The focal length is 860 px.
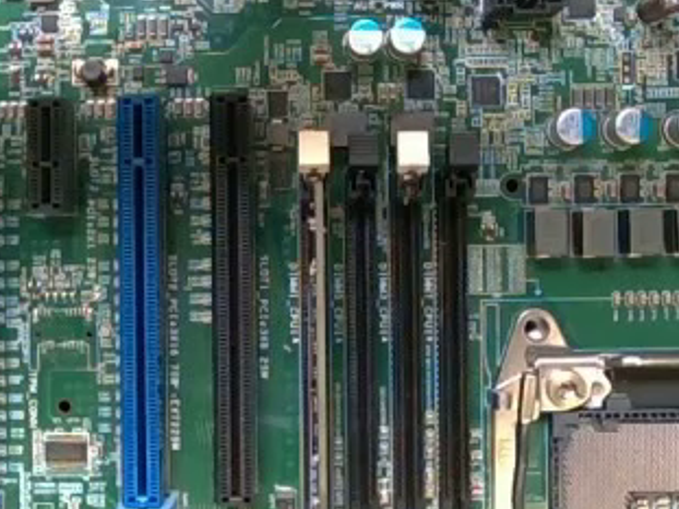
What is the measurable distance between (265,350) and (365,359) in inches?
0.89

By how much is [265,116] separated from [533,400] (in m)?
0.088

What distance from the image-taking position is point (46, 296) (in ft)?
0.632

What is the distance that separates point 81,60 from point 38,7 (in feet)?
0.053

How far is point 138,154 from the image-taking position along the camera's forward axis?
7.36 inches

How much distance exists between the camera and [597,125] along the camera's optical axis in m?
0.199

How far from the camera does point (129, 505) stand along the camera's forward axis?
18.6 centimetres

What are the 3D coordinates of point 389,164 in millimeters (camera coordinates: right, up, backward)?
(11, 20, -194)

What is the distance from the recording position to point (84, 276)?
0.634ft

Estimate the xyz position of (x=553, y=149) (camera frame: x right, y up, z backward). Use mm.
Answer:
(48, 24, -198)

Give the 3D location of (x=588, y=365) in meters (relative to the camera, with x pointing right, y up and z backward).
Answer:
(0.054, -0.024, -0.196)

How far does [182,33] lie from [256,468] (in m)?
0.100

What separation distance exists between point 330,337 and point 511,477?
0.051 m

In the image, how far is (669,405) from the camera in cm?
20.0

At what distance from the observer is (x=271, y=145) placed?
195 millimetres

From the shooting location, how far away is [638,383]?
19.9 centimetres

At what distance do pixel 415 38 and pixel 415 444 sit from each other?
9.0 cm

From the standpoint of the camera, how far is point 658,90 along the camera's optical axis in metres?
0.200
